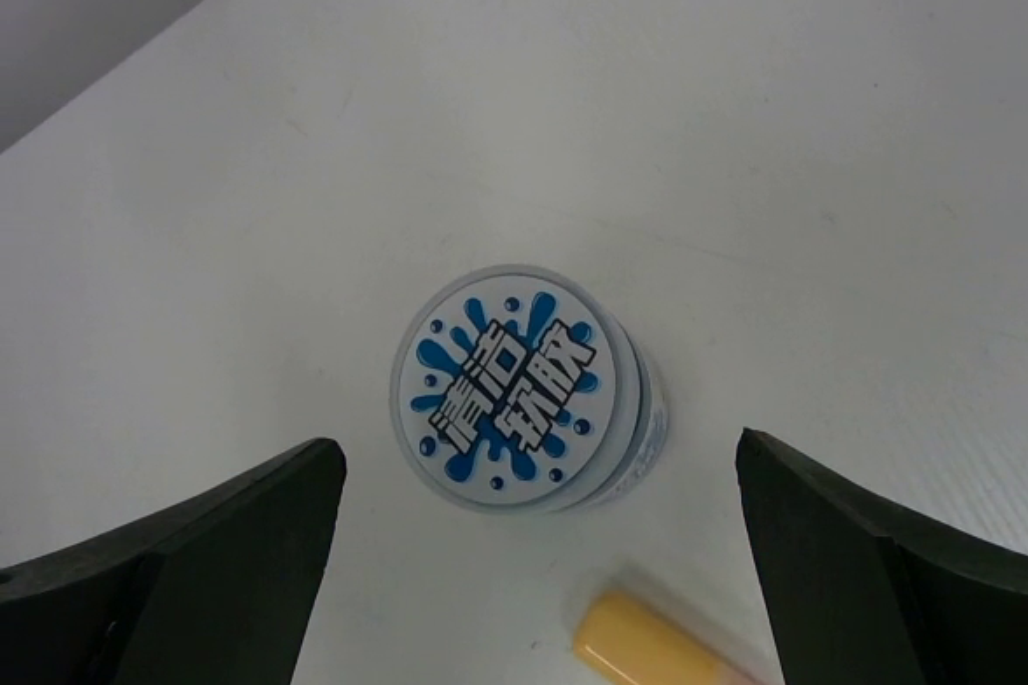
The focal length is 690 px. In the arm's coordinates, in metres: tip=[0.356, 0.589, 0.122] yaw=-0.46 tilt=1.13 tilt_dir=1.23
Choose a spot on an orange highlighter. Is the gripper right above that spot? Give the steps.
Orange highlighter: at (670, 671)
Spot straight below the gripper: (561, 458)
Offset right in the image ≈ 0.016 m
Offset up in the image ≈ -0.058 m
Image right, in the arm's axes = (cos(yaw), sin(yaw)) = (cos(-0.46), sin(-0.46)) = (0.896, -0.444)
Image up, in the arm's axes = (-sin(yaw), cos(yaw)) = (0.444, 0.896)
Move = offset right × image right + offset up × image up = 0.016 × (0.896, -0.444) + (-0.058) × (0.444, 0.896) = (-0.011, -0.059) m
Goal = tip + move = (0.356, 0.589) + (-0.011, -0.059) = (0.345, 0.530) m
Distance to move = √((-0.011)² + (-0.059)²) = 0.060 m
Lined up (within 0.02 m)? 0.060 ≥ 0.02, so no
